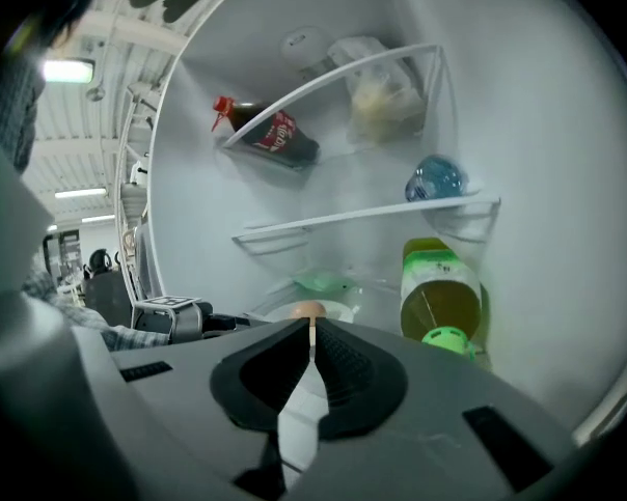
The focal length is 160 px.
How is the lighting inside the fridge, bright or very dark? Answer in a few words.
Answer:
Fairly bright, with soft light
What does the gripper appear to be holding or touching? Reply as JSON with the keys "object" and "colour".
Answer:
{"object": "utensil-like item with a flat blade and a thin handle", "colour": "white blade, light brown handle"}
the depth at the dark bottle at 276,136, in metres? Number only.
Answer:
0.297
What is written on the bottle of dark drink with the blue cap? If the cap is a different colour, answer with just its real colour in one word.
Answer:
Red
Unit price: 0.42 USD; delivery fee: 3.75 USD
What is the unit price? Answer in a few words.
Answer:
0.42 USD
